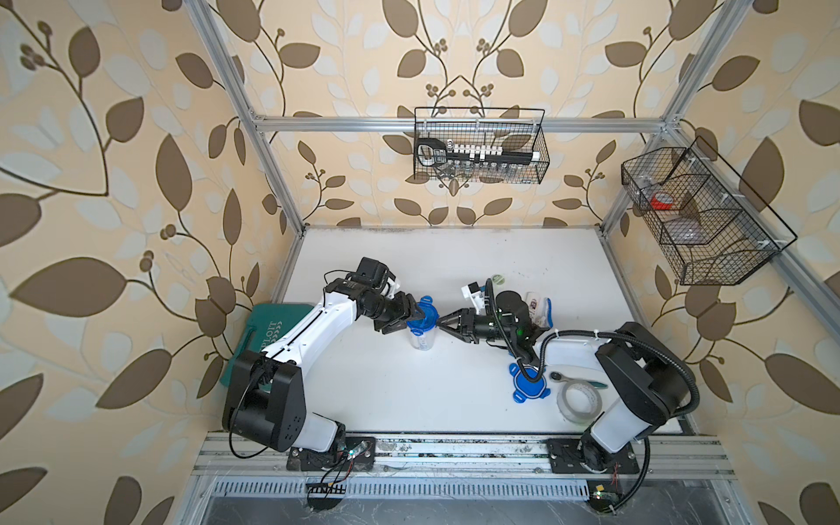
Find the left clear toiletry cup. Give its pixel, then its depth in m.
(424, 342), 0.871 m
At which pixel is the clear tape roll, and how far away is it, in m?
(579, 402), 0.831 m
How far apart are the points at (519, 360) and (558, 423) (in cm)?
26.8
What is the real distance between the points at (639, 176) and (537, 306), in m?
0.458
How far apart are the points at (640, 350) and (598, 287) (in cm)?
57.8
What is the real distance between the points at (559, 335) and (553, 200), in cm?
68.1
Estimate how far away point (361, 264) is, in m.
0.699
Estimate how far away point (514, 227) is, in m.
1.242
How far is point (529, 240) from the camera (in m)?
1.190
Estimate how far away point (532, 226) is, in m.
1.257
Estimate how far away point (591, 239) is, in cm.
120.1
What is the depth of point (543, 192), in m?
1.136
